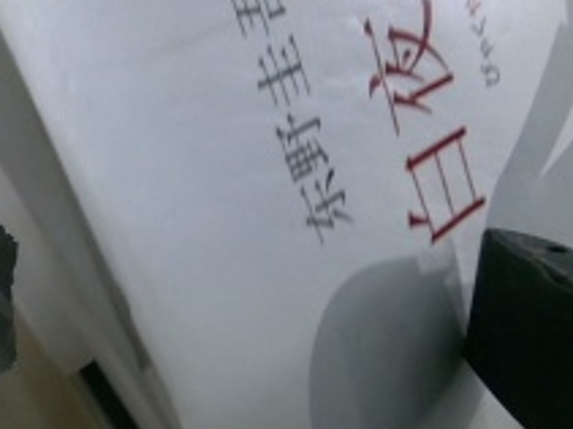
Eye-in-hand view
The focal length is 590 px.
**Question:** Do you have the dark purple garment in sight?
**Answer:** Nope.

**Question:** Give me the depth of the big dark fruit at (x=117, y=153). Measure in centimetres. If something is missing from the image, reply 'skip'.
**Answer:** skip

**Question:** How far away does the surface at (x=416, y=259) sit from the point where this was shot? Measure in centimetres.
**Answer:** 10.1

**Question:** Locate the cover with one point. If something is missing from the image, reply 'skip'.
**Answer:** (x=221, y=128)

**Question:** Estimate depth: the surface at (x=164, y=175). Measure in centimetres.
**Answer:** 7.1

